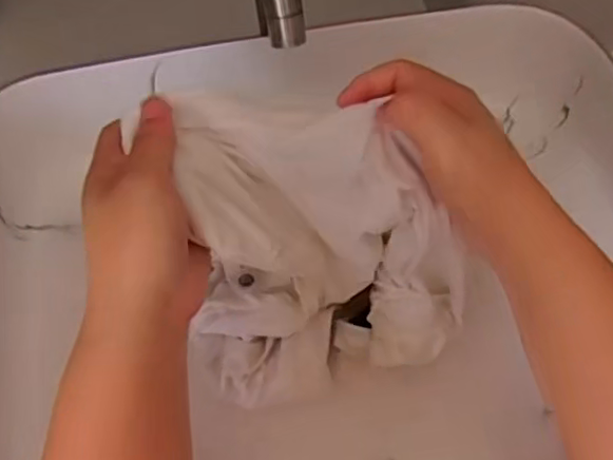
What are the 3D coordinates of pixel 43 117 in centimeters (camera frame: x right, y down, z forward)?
(-20.8, -8.9, 51.1)

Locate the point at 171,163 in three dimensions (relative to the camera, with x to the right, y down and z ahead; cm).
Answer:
(-7.0, -3.5, 33.2)

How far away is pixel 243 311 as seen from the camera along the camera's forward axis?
44.6cm

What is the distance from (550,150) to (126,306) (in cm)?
39.6

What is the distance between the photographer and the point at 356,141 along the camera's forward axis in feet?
1.129

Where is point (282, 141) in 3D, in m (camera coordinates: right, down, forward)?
(-0.013, -0.048, 0.347)

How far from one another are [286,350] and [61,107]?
265 mm

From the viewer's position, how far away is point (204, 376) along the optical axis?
0.465m

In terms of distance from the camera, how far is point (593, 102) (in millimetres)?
500

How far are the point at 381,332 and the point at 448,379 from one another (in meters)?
0.058

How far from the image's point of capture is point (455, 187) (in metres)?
0.318

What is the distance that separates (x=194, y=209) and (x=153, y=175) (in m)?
0.028

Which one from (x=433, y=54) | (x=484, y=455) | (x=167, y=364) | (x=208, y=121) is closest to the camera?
(x=167, y=364)

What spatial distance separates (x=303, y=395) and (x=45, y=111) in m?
0.298

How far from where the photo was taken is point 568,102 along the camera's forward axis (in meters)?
0.523

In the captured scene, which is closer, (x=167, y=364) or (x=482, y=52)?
(x=167, y=364)

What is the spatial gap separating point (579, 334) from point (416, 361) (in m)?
0.151

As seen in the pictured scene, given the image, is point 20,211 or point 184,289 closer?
point 184,289

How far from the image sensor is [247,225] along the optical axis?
353mm

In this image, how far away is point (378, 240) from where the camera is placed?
1.413 ft

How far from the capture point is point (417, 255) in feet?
1.307

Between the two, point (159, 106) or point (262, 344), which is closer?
point (159, 106)

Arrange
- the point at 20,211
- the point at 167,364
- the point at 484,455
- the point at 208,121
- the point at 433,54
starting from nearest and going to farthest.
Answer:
the point at 167,364, the point at 208,121, the point at 484,455, the point at 20,211, the point at 433,54
